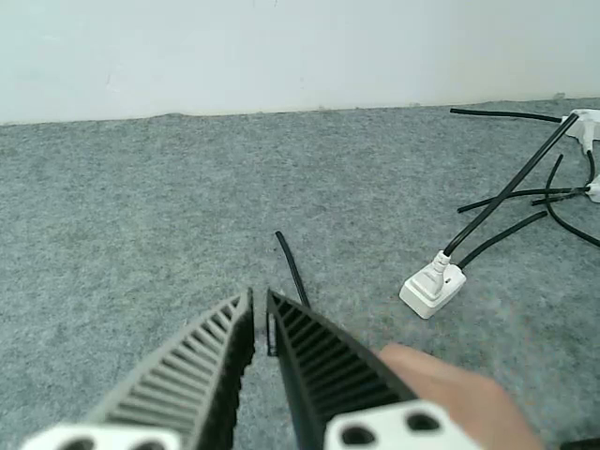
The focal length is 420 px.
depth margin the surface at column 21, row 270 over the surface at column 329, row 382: 27.6 cm
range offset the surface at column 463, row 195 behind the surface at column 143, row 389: 35.2 cm
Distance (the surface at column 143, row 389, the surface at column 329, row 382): 3.8 cm
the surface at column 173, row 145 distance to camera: 48.7 cm
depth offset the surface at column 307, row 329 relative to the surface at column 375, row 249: -27.9 cm
